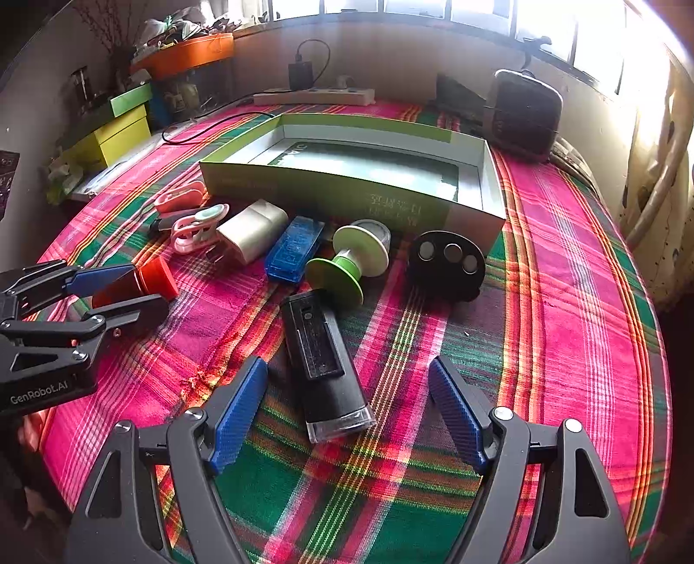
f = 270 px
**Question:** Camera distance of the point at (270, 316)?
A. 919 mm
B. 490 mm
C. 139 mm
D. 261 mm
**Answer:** C

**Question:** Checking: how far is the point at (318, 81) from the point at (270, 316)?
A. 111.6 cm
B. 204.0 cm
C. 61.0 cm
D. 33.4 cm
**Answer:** C

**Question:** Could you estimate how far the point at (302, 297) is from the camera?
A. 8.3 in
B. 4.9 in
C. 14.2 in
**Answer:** B

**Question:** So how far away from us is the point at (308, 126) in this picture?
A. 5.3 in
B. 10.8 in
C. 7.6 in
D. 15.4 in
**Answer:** B

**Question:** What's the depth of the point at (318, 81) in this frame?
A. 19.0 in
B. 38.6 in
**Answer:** A

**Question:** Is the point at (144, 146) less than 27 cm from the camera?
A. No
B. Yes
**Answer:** A

